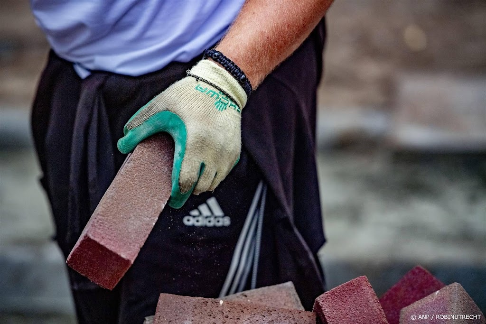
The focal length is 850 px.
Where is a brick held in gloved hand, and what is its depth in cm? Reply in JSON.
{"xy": [126, 214], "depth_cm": 93.7}
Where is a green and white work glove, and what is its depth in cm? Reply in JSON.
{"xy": [194, 128], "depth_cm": 94.2}
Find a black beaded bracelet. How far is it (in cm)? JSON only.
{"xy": [229, 68], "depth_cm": 101.5}
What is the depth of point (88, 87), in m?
1.118
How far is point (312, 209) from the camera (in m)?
1.219
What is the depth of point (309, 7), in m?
1.057
